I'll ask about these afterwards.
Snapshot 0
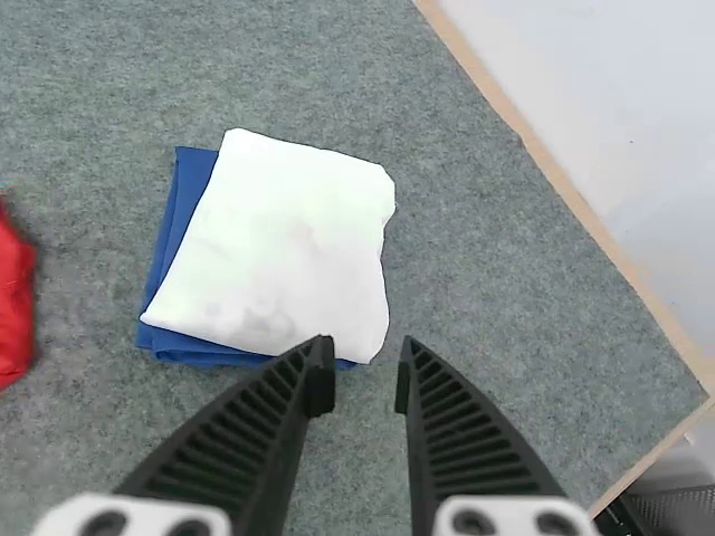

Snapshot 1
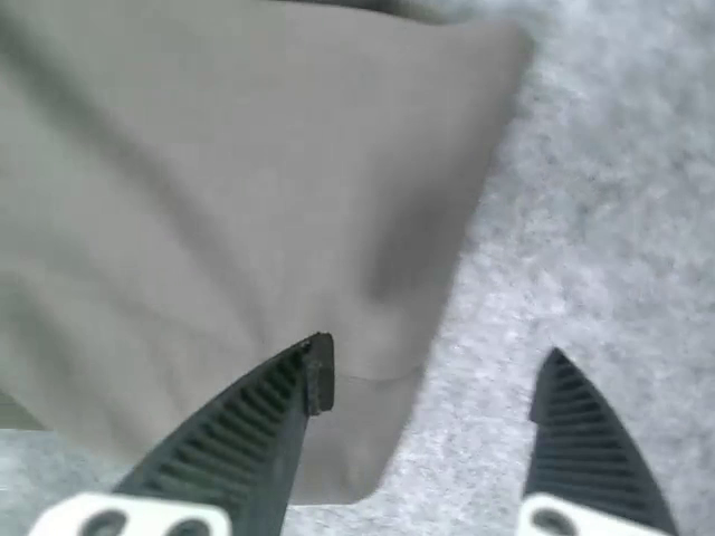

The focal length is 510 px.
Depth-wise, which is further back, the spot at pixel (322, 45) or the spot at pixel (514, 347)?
the spot at pixel (514, 347)
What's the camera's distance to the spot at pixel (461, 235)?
about 0.17 m
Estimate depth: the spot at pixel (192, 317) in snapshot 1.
about 0.18 m
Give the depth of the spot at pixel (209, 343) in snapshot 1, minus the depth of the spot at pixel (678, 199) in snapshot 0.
-0.20 m
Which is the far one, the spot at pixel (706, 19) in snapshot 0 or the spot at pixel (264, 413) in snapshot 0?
the spot at pixel (706, 19) in snapshot 0
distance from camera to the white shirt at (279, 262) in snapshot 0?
about 0.30 m
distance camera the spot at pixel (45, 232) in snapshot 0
about 0.30 m
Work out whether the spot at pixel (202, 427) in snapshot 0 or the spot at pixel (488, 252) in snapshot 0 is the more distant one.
the spot at pixel (488, 252) in snapshot 0
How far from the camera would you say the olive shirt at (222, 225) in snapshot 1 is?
about 0.17 m
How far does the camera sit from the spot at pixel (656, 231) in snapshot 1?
about 0.16 m
